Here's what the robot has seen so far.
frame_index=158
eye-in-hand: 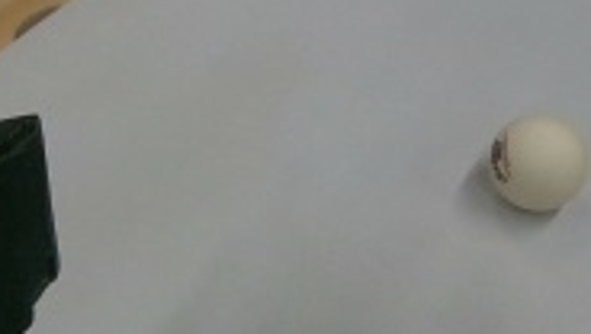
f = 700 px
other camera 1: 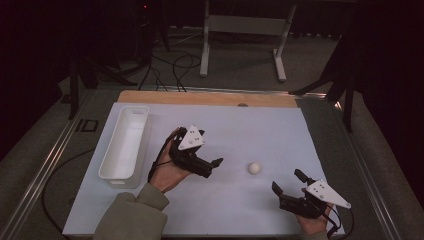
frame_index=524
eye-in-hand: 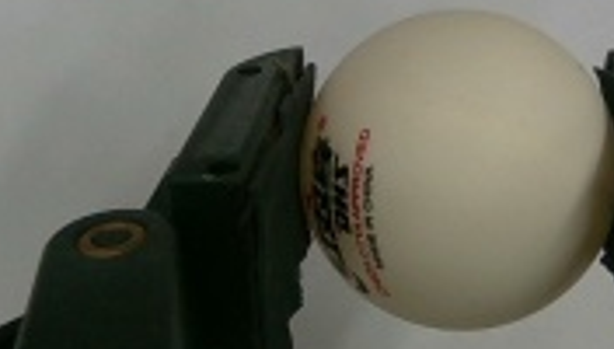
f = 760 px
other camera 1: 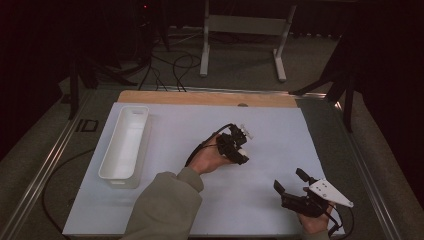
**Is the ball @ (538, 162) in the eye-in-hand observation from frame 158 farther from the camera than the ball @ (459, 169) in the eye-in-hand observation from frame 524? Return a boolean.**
True

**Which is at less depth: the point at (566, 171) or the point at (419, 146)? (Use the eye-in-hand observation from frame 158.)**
point at (566, 171)

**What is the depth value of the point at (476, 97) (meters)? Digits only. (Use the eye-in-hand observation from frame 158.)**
0.341

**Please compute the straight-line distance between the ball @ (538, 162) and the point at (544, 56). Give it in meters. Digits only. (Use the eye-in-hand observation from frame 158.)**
0.108

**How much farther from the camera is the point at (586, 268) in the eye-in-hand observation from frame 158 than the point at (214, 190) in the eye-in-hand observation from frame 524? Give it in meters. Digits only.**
0.208

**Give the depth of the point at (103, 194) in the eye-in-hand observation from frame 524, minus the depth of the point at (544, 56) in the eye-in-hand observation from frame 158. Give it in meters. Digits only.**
-0.172

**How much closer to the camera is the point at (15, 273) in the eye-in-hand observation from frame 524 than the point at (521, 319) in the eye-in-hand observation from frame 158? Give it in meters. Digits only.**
0.084

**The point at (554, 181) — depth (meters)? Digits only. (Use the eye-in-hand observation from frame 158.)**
0.269

